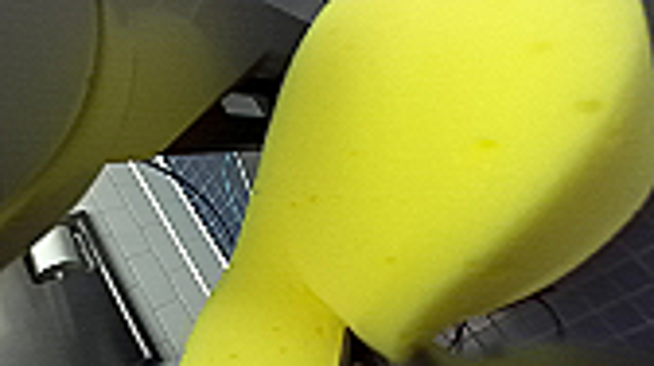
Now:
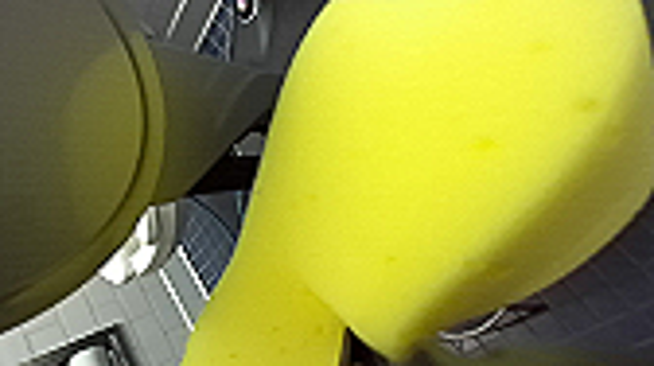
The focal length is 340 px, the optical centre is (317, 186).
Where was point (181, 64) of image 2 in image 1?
out of view
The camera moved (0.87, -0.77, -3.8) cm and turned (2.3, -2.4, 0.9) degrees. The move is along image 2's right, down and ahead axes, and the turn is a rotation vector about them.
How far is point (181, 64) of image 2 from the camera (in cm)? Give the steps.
Match in image 1: out of view, so can't triangulate
Depth by eye ≈ 15.9 cm
